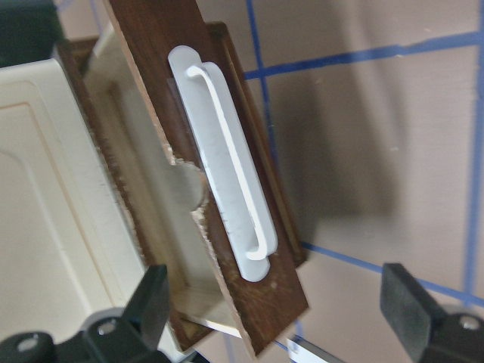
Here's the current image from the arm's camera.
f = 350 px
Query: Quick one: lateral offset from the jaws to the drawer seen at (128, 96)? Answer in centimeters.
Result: left 14.0
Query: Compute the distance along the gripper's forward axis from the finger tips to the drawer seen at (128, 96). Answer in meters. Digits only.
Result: 0.226
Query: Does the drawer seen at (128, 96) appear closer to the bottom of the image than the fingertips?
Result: no
